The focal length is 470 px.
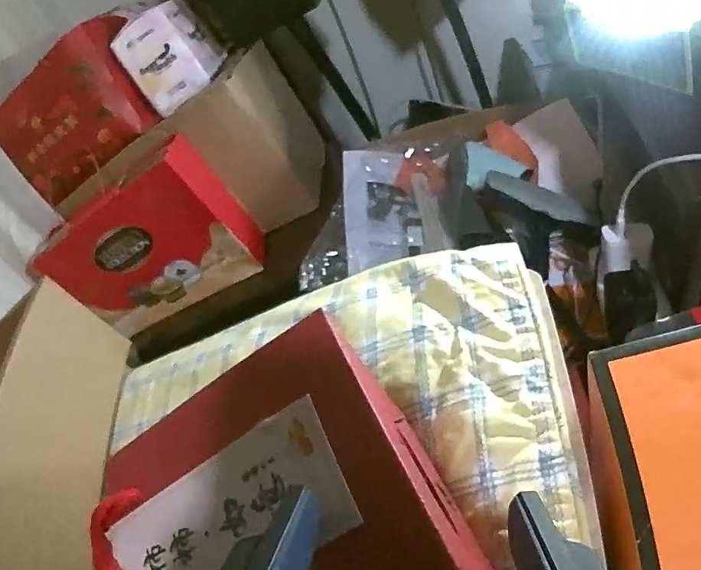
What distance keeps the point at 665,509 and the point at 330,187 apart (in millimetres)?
716

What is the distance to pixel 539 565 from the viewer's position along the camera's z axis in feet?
0.24

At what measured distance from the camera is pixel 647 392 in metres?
0.17

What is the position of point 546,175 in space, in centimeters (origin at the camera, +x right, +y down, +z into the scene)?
(25.0, -15.2, 57.3)

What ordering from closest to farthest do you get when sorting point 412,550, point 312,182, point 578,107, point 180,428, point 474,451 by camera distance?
point 412,550 → point 180,428 → point 474,451 → point 578,107 → point 312,182

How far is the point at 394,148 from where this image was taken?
2.205 feet

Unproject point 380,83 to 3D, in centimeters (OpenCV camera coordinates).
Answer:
(5.4, -44.7, 96.9)

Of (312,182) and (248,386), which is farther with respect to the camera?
(312,182)

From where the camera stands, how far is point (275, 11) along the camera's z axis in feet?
1.99

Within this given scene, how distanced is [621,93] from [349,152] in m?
0.38

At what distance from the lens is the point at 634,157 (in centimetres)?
41.2

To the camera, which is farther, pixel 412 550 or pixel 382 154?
pixel 382 154

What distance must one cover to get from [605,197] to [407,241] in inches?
9.96

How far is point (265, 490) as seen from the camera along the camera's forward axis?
131mm

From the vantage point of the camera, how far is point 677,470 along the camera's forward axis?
0.474 ft

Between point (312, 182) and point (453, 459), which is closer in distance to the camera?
point (453, 459)

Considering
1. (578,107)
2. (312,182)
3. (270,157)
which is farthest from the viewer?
(312,182)

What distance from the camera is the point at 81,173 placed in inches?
25.32

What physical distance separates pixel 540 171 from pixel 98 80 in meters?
0.62

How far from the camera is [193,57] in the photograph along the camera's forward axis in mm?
609

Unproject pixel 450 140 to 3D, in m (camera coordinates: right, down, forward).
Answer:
(0.137, -0.212, 0.648)

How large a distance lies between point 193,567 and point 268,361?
3.02 inches

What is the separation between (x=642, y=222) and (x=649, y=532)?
0.34 meters
